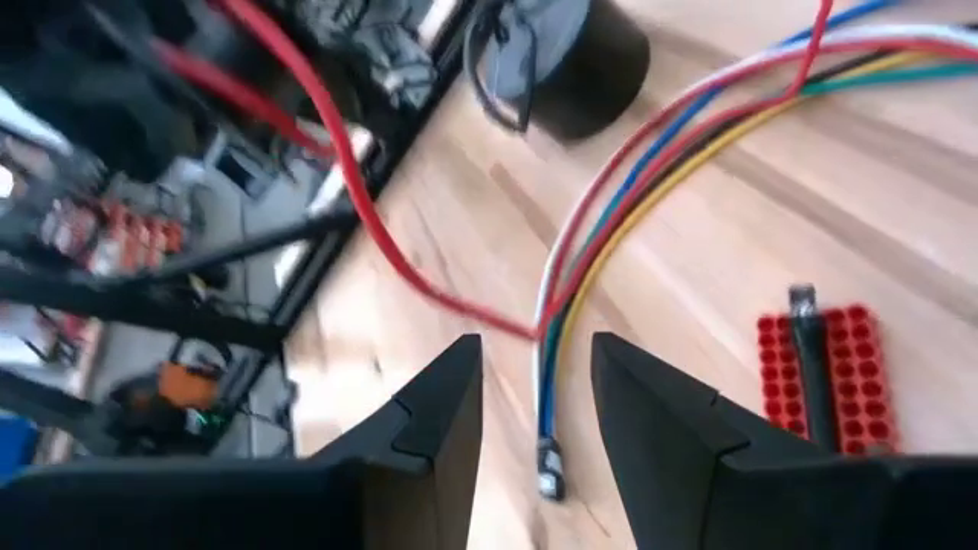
[request] The black spool seen at <589, 43> — how far ahead of the fingertips along the approach axis (inches)? Digits only.
[reply] 10.2
[request] The red block — how far ahead of the fingertips along the approach axis (inches)? Digits only.
[reply] 2.8
[request] How far must the end effector travel sideways and vertically to aim directly at the black spool seen at <589, 43> (inches)?
[reply] 2.2 to the right, 3.2 up
[request] Does the end effector have to travel left to line up with the red block? Answer yes or no.
[reply] no
